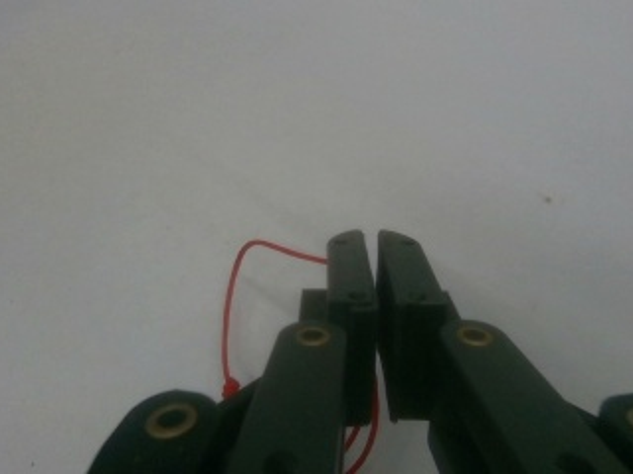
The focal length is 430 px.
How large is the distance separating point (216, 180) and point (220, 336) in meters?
0.065

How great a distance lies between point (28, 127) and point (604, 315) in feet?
0.782

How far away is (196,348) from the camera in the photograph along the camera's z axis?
13.3 cm

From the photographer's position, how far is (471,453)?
2.36 inches

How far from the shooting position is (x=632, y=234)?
144 millimetres

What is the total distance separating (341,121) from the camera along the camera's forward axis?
7.21 inches

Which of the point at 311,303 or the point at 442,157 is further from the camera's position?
the point at 442,157

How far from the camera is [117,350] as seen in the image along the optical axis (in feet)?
0.441

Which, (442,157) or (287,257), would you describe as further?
(442,157)

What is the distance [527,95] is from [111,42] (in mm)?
208

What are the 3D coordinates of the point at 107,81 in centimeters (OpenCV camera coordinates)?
(-10.0, -7.5, 20.9)

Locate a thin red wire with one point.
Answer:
(226,326)

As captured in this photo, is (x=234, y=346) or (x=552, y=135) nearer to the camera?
(x=234, y=346)

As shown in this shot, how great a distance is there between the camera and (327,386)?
0.059m

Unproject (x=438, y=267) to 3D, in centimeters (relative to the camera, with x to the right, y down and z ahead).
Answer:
(4.1, 1.0, 14.2)

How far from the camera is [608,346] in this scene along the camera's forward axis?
4.90 inches

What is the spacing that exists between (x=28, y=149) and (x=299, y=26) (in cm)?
14.0

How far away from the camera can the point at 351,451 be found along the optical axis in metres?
0.114
